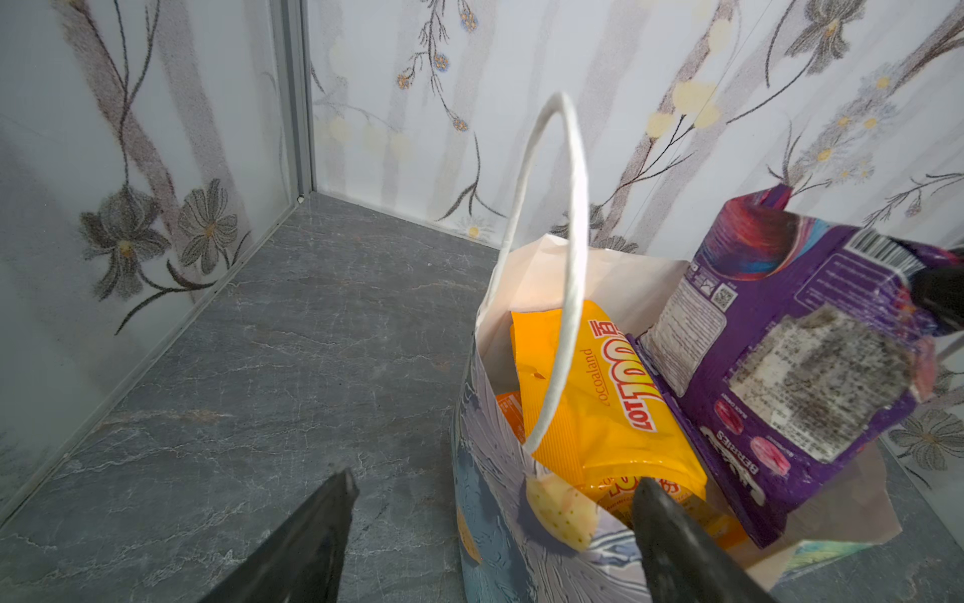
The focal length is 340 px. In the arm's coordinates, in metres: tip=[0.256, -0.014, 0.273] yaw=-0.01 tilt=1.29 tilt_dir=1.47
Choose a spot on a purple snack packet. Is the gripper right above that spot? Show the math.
Purple snack packet: at (785, 350)
Where the gripper would land: below the image
Gap right in the image ≈ 0.150 m
Gap up in the image ≈ 0.071 m
Image right, in the arm's axes = (cos(yaw), sin(yaw)) = (cos(-0.01), sin(-0.01)) = (1.000, -0.010)
Image up, in the arm's axes = (-sin(yaw), cos(yaw)) = (0.010, 1.000)
Move = gap right × image right + gap up × image up = 0.150 × (1.000, -0.010) + 0.071 × (0.010, 1.000) = (0.151, 0.069) m
Target = tip + move = (0.256, -0.014) + (0.151, 0.069) = (0.407, 0.055) m
Distance to move = √(0.151² + 0.069²) = 0.166 m
Lined up (within 0.02 m)? 0.166 ≥ 0.02, so no
